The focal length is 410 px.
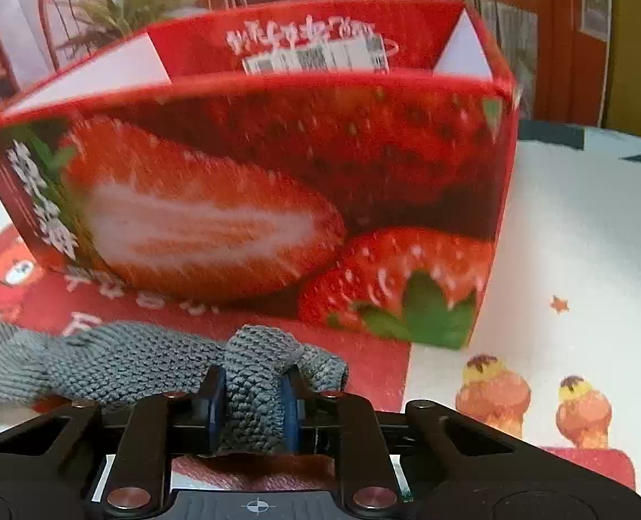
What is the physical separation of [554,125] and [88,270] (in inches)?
19.16

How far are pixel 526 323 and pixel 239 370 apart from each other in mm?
160

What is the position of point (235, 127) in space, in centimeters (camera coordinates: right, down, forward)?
(-3.1, -5.0, 14.9)

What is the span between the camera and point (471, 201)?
0.466 feet

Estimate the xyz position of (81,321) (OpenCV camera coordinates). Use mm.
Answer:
(-153, 40, 236)

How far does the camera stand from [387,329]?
20.4cm

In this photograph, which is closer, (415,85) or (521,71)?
(415,85)

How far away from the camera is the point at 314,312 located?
0.212 meters

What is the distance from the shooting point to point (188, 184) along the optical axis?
0.578 feet

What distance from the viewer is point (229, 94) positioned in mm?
140

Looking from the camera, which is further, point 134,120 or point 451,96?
point 134,120

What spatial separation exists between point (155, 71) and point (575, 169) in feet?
1.355

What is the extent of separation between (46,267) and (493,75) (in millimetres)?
325

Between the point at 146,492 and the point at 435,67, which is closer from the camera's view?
the point at 146,492

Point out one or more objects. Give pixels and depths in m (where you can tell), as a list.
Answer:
- cloth (116,362)
- box (273,189): 0.165 m

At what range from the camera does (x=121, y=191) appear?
0.629ft

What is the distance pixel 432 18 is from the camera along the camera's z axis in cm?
28.9

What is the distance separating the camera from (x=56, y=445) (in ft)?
0.195
